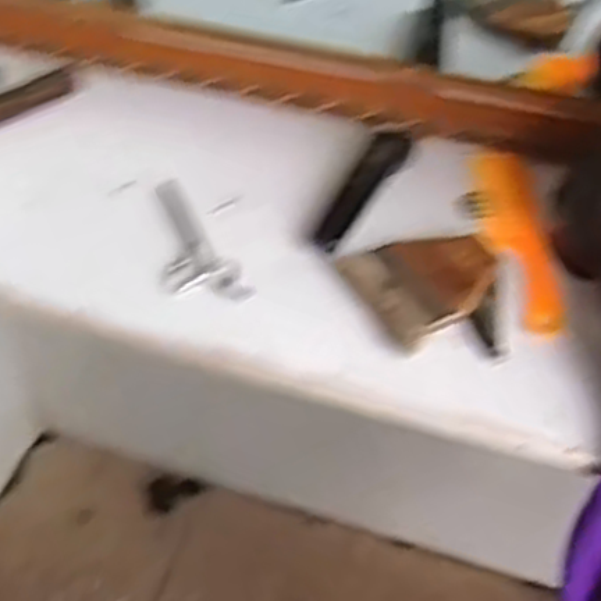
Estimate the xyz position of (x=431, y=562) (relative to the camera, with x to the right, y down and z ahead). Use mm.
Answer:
(192, 382, 1546)

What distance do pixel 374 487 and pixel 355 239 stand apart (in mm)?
644

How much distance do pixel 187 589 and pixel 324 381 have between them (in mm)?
774

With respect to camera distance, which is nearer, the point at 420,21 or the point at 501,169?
the point at 501,169

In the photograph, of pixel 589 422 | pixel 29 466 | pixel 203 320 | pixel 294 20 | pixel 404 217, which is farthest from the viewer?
pixel 29 466

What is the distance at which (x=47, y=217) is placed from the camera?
0.98 meters

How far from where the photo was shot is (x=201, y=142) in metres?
1.02

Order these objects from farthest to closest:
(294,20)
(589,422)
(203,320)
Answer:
1. (294,20)
2. (203,320)
3. (589,422)

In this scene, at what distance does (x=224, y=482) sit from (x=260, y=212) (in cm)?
74.6

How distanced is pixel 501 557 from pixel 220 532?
403 millimetres

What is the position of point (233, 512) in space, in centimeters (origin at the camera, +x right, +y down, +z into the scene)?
(-9.8, 30.9, 154.2)

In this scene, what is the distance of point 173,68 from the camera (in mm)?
1123

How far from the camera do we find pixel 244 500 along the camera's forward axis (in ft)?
5.13

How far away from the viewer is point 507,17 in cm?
115.2

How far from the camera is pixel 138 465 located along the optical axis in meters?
1.66

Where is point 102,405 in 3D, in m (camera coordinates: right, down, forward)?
(-0.302, 0.159, 1.603)

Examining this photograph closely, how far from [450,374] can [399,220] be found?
0.21m

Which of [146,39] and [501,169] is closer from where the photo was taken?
[501,169]

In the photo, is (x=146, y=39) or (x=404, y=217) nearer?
(x=404, y=217)

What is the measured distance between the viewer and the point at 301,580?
149.8 cm

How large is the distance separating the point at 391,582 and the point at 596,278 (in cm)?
79.3

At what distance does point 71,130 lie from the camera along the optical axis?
103.7 cm

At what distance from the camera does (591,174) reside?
2.857ft
